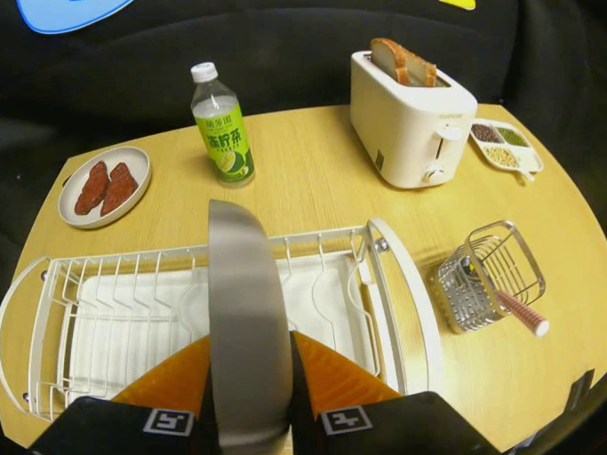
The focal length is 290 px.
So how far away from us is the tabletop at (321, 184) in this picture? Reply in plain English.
I'd estimate 43cm.

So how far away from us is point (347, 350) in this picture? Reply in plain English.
I'd estimate 27cm.

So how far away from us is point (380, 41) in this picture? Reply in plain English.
I'd estimate 30cm.

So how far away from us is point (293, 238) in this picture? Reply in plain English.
I'd estimate 29cm.

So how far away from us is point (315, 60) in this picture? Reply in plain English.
I'd estimate 52cm.

